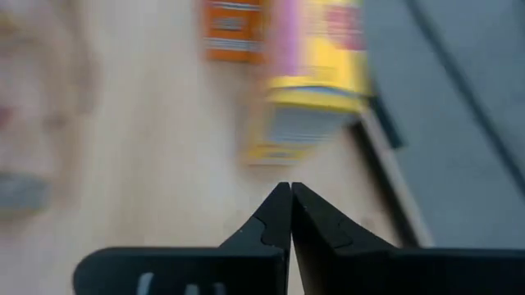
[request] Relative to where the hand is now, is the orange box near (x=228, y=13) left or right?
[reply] Confirmed: left.
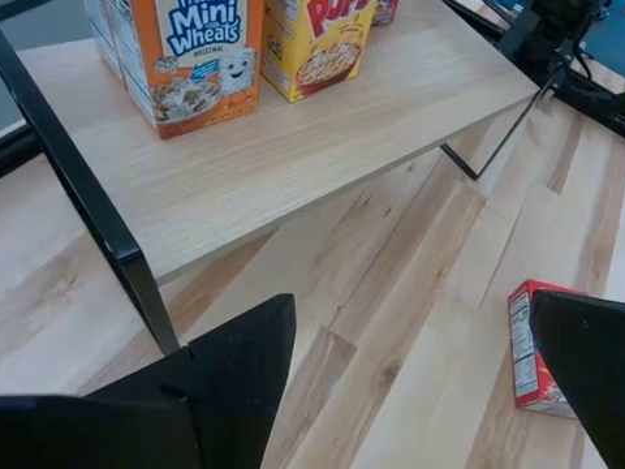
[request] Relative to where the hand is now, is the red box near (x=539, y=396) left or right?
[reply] Confirmed: right.
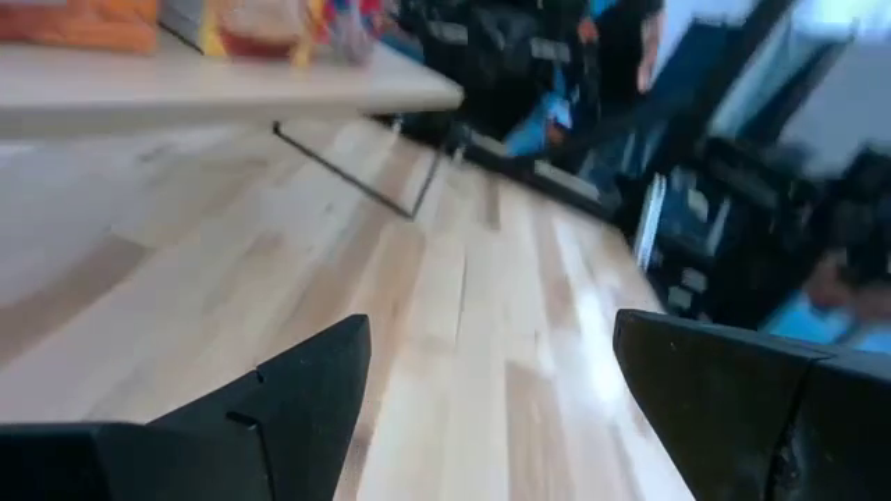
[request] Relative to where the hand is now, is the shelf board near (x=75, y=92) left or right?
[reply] Confirmed: left.
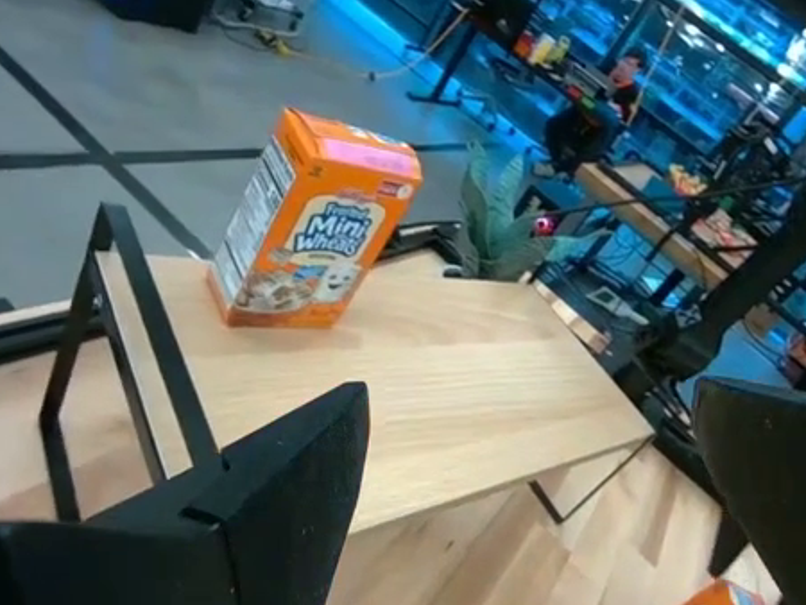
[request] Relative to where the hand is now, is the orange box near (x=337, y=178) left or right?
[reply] Confirmed: left.
